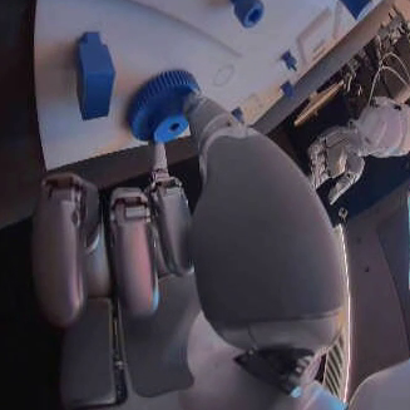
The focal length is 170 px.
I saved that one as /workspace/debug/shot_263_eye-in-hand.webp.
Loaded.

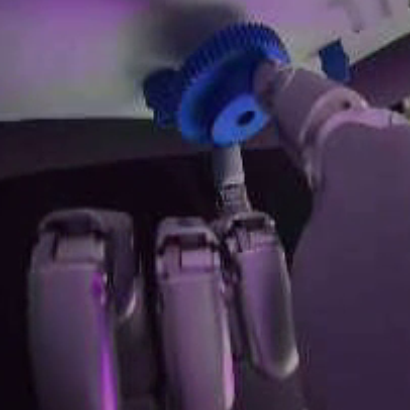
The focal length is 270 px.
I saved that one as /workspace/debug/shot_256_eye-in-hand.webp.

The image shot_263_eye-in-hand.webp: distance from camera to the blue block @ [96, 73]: 0.04 m.
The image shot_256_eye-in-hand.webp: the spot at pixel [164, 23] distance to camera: 0.11 m.
